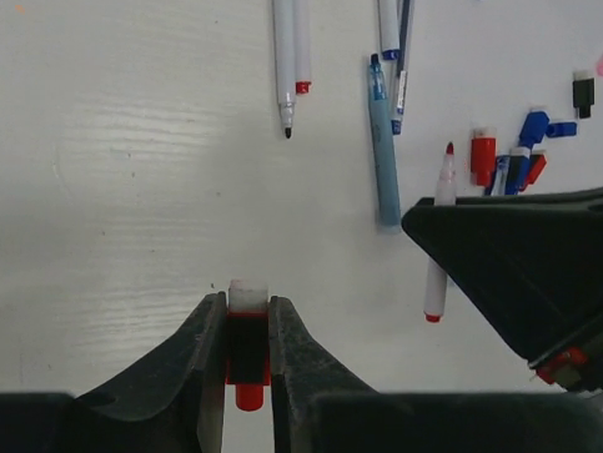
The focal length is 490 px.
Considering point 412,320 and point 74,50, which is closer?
point 74,50

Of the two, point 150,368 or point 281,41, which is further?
point 281,41

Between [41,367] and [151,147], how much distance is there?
4.07 inches

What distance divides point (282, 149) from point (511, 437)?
0.23 meters

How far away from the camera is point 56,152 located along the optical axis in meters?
0.19

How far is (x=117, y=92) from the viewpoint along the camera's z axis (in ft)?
0.67

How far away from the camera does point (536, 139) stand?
39.0cm

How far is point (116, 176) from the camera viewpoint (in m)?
0.20

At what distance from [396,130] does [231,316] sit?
200 millimetres

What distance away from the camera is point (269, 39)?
247 millimetres

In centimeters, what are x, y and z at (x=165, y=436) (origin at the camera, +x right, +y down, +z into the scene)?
(-1.6, 2.5, 5.6)

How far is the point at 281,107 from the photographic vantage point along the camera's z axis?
0.824 feet

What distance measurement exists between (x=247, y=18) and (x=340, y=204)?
0.361ft

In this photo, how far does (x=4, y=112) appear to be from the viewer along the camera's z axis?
177 millimetres

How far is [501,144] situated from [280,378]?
34.7 cm

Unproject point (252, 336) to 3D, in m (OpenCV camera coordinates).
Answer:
(-0.014, 0.031, 0.135)

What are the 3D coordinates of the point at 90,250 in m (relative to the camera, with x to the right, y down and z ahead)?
(-0.089, 0.010, 0.199)

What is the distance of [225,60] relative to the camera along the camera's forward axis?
0.23m

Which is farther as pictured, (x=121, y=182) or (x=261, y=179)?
(x=261, y=179)

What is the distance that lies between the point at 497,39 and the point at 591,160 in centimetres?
18.3

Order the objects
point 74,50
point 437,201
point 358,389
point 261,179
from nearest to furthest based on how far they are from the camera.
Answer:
point 358,389
point 74,50
point 437,201
point 261,179

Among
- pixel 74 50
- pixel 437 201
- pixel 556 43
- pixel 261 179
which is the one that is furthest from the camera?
pixel 556 43

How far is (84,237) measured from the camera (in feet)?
0.65
